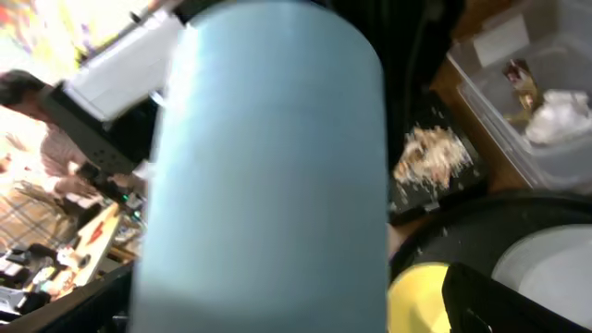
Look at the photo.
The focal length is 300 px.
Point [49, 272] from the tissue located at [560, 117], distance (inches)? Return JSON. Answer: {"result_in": 70}
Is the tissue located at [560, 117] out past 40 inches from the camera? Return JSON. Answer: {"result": false}
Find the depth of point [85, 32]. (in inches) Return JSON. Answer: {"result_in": 92}
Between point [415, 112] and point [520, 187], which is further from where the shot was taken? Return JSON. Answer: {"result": "point [415, 112]"}
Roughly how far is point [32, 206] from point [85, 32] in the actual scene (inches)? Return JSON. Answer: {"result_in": 58}
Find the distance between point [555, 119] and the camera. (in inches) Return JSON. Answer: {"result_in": 16}
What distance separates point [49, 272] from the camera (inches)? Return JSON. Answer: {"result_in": 52}
